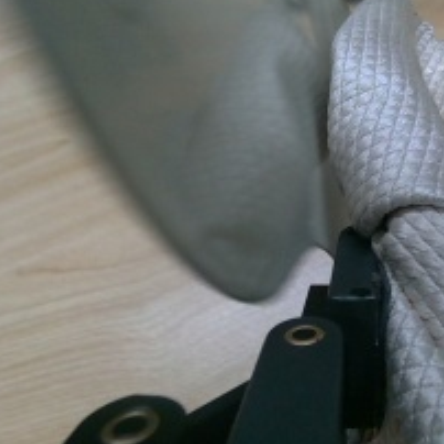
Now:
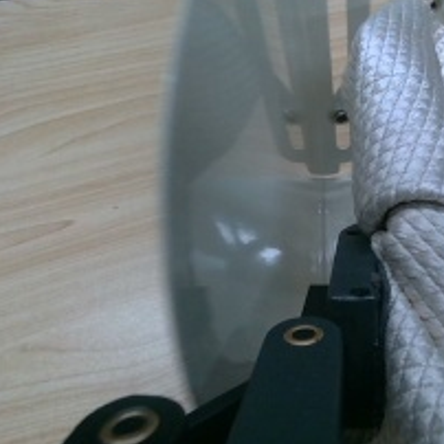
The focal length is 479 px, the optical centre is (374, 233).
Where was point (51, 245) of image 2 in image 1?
[47, 165]
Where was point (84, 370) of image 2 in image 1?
[85, 289]
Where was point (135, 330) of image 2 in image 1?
[137, 244]
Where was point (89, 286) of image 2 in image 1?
[87, 203]
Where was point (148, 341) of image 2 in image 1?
[152, 254]
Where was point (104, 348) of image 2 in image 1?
[105, 264]
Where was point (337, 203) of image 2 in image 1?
hidden
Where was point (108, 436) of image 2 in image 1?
on the gripper
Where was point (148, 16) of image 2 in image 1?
out of view
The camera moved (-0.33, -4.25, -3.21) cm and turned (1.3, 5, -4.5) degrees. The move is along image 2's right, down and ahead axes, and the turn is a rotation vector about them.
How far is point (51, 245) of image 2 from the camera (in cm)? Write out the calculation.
Match in image 1: (47, 165)
Lens distortion: small
With the camera's turn undone = (47, 165) rotated by (-1.3, -5, 4.5) degrees = (-10, 143)
Shift in y = 143 - 245 = -102 px
Pixels from centre = 143 - 233 = -90 px
Depth = (focal length * move down - pixels from centre * move ahead) / shift = (479 * (-4.25) - (-90) * (-3.21)) / (-102) = (-2035.75 - 288.9) / (-102) = -2324.65 / (-102) = 22.8 cm
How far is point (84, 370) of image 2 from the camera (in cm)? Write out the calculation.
Match in image 1: (85, 289)
Lens distortion: small
With the camera's turn undone = (85, 289) rotated by (-1.3, -5, 4.5) degrees = (20, 278)
Shift in y = 278 - 370 = -92 px
Pixels from centre = 278 - 233 = 45 px
Depth = (focal length * move down - pixels from centre * move ahead) / shift = (479 * (-4.25) - 45 * (-3.21)) / (-92) = (-2035.75 - (-144.45)) / (-92) = -1891.3 / (-92) = 20.6 cm
